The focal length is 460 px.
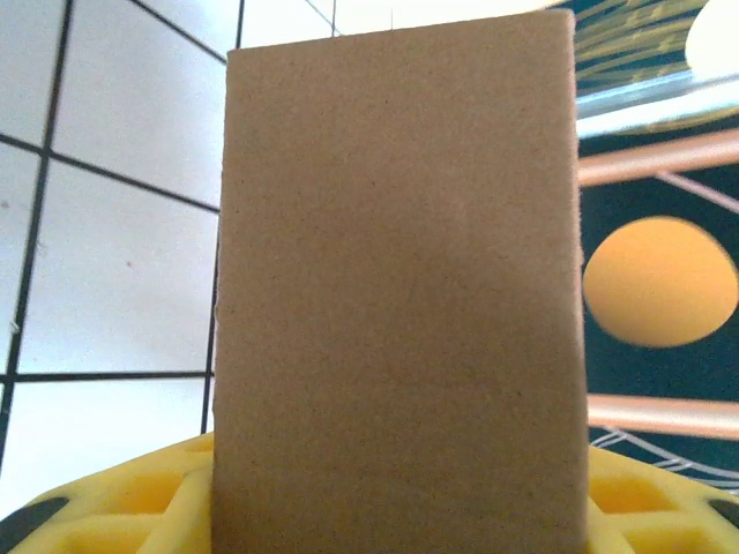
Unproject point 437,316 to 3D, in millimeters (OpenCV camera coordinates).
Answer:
(9, 5, 60)

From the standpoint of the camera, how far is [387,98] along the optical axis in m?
0.062

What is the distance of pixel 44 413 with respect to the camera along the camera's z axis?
0.652 feet

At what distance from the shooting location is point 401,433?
6.0 centimetres

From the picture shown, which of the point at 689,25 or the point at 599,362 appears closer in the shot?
the point at 689,25

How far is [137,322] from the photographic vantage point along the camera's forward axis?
0.237 meters

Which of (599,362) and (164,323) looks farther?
(599,362)

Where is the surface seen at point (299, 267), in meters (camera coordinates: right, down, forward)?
(-0.009, -0.002, 0.063)

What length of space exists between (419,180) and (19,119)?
0.711ft

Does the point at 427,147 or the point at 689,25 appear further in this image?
the point at 689,25

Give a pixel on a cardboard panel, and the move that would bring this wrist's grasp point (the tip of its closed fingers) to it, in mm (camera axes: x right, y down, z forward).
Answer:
(393, 289), offset (2, -33, -33)

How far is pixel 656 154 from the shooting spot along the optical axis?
25.31 inches

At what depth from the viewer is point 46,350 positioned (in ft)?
0.659

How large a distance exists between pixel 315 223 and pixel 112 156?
21.5 cm

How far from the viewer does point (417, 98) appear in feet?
0.202

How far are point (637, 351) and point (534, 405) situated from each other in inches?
26.22

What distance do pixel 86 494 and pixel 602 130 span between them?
766 millimetres

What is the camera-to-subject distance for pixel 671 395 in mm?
593
